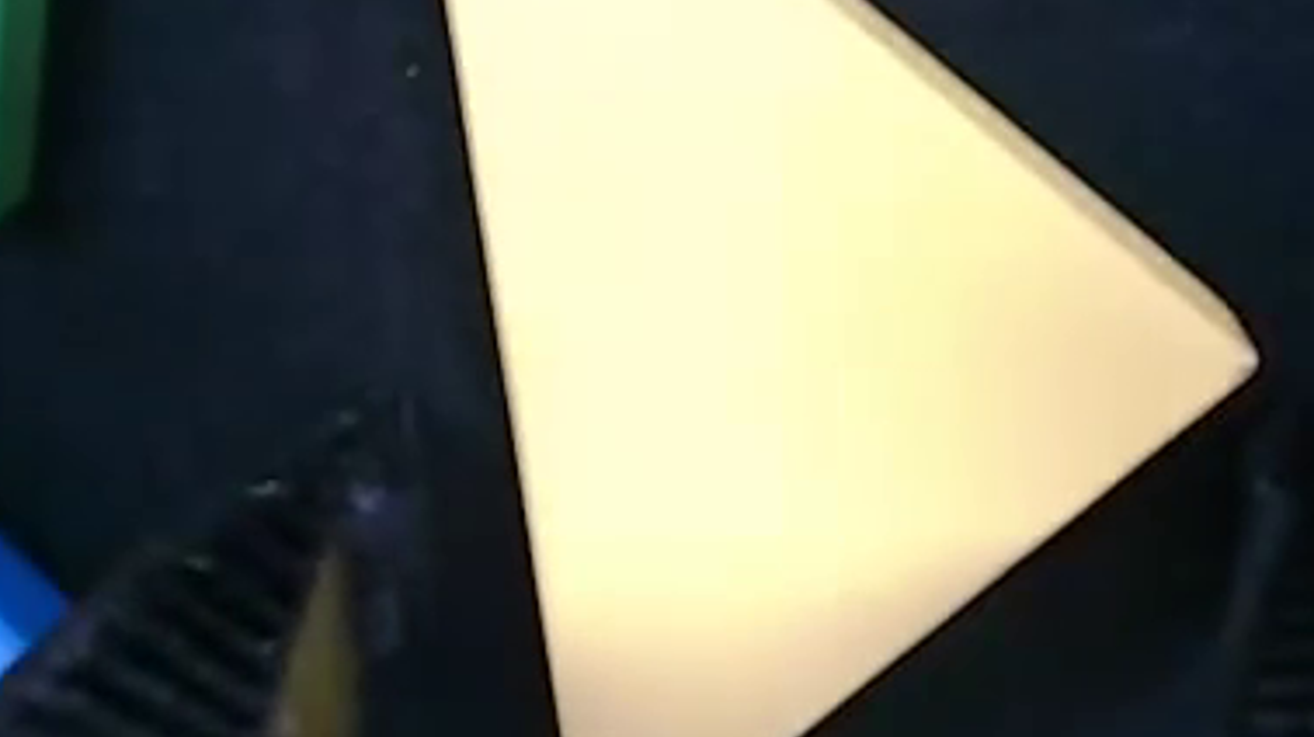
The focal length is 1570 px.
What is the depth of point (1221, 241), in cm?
10.7
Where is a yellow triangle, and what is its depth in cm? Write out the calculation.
Location: (832, 345)
Edge pixels: (493, 280), (1087, 188)
Apparent size = √((1087 − 493)² + (280 − 188)²) = 601 px
Physical size ≈ 4.0 cm
Distance = focal length × physical size / apparent size = 1570 × 4.0 / 601 = 10.4 cm
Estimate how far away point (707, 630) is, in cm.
12.1
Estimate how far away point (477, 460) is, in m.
0.12
